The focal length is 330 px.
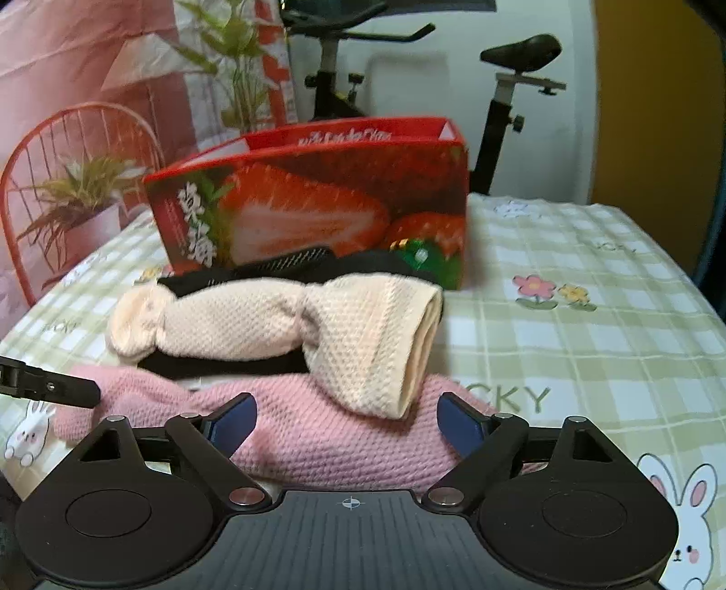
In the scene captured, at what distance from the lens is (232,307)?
19.5cm

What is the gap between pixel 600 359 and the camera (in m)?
0.19

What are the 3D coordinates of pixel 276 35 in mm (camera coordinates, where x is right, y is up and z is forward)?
(-219, 872, 765)

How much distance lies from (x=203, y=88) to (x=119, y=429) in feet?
2.99

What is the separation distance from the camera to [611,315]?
225 millimetres

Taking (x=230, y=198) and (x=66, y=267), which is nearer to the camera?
(x=230, y=198)

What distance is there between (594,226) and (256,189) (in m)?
0.44

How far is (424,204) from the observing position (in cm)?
24.1

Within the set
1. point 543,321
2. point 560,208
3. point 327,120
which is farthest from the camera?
point 327,120

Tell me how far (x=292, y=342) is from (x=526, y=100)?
123.7 centimetres

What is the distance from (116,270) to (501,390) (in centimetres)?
51.0

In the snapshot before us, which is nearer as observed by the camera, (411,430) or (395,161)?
(411,430)

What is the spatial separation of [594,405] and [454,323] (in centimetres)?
12.2

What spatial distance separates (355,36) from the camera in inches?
36.86

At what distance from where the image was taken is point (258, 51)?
748 millimetres

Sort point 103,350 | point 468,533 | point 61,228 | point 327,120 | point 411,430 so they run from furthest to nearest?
point 327,120 > point 61,228 > point 103,350 > point 411,430 > point 468,533

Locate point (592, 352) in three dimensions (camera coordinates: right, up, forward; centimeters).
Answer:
(18.0, -2.6, 19.9)

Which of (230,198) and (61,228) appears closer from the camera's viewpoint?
(230,198)

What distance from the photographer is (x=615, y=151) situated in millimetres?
428

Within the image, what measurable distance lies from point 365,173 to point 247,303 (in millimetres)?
130

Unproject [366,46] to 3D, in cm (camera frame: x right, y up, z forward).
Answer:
(7.9, 108.7, 103.9)

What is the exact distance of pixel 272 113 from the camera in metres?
0.89

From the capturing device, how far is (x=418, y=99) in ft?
3.56
